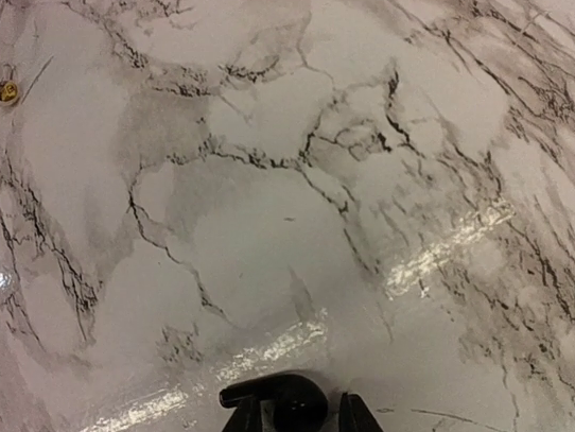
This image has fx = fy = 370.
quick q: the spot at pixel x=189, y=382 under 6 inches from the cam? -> yes
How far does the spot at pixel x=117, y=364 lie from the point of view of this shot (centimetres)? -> It's 11 centimetres away.
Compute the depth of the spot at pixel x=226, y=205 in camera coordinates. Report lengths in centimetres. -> Estimated at 11 centimetres.
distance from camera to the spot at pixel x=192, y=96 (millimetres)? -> About 123 millimetres from the camera.
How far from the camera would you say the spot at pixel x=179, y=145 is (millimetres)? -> The camera is 120 millimetres from the spot at pixel x=179, y=145.
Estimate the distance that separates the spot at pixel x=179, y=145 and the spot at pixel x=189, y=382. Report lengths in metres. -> They're about 0.08 metres apart.
